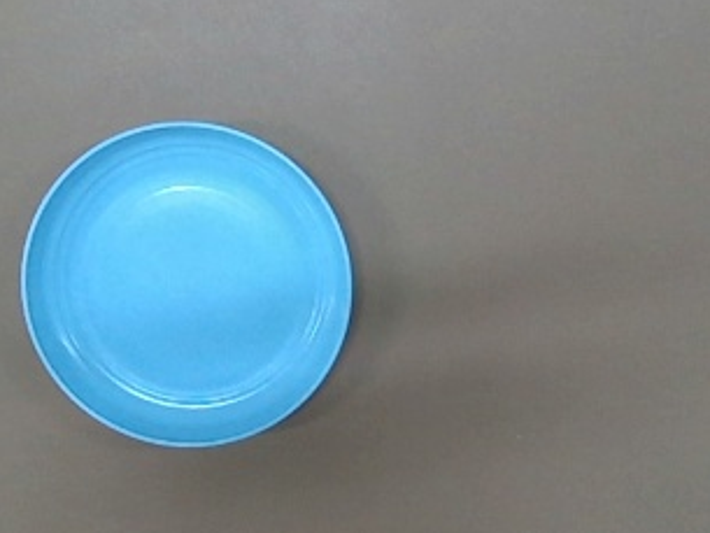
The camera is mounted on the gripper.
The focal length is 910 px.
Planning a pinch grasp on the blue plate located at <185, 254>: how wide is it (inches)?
about 7.7 inches
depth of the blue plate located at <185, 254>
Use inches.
about 21.8 inches
